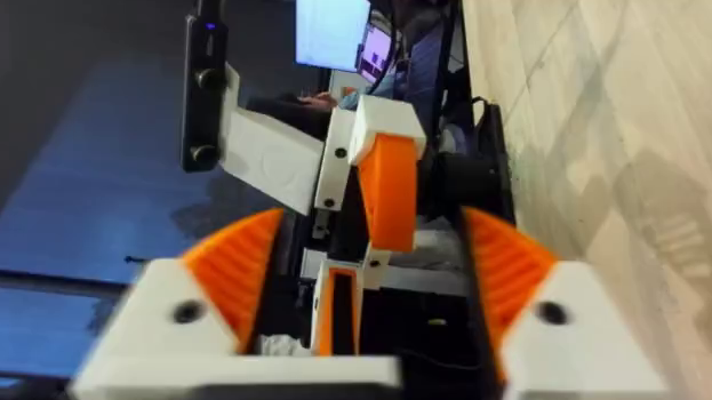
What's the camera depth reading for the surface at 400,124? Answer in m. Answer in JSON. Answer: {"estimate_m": 0.22}
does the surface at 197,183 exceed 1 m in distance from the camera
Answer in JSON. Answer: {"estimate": true}
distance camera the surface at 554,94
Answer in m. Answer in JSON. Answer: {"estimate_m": 0.37}
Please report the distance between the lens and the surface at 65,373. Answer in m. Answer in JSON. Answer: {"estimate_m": 2.06}
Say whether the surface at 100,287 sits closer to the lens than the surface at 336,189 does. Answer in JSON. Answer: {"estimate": false}
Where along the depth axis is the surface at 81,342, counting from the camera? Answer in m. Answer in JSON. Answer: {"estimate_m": 2.12}
